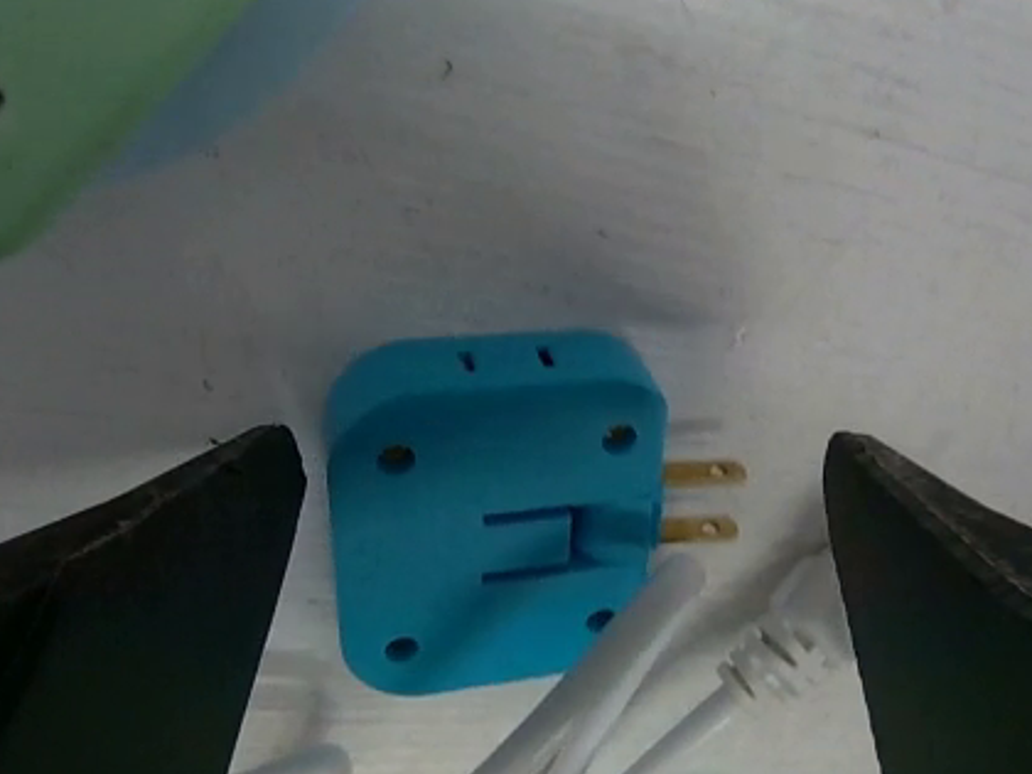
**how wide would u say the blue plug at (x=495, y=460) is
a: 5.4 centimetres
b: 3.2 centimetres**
a

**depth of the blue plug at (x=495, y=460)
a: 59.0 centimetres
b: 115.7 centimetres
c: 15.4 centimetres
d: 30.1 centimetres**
c

